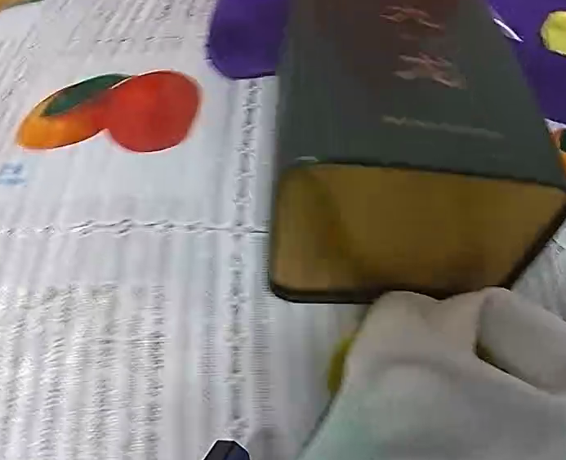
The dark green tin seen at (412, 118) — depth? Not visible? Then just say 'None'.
4.4 in

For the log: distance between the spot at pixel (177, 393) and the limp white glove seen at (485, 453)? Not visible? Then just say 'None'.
3.3 in

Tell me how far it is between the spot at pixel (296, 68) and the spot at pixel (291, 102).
0.5 in

